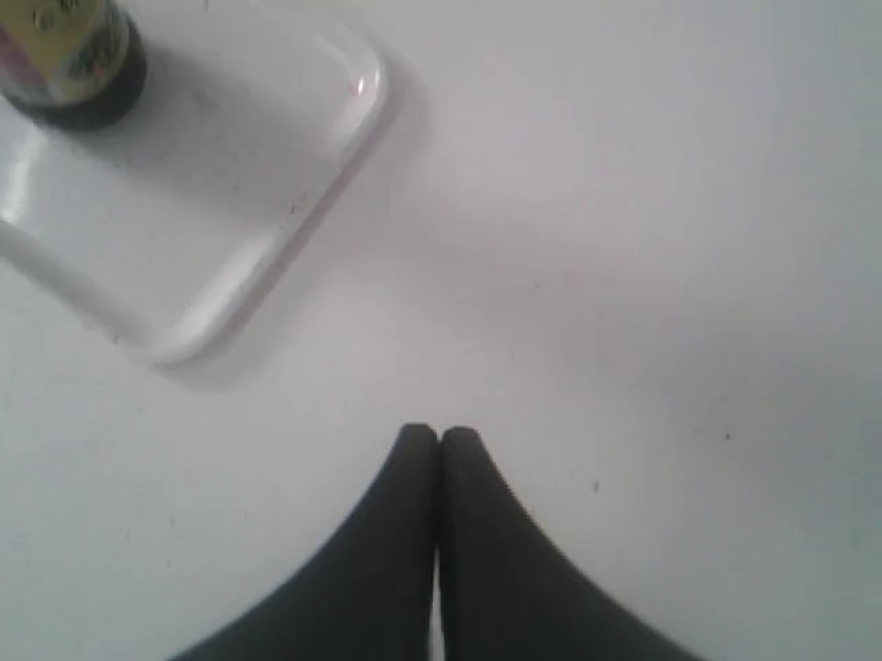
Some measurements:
left or right for the tray at pixel x=152, y=221

Left

Relative to the gripper's current aim, how far over and up or down is the bottle at pixel x=72, y=54? Round it. Don't use digits.

Fifteen centimetres left; seven centimetres up

Along the approach vector, what's the offset from the TCP to the tray at pixel x=152, y=221? Round it. Don't use digits.

Twenty-three centimetres

Along the gripper's forward direction, how far do the fingertips have left to the bottle at pixel x=72, y=54? Round it. Don't use digits.

Twenty centimetres

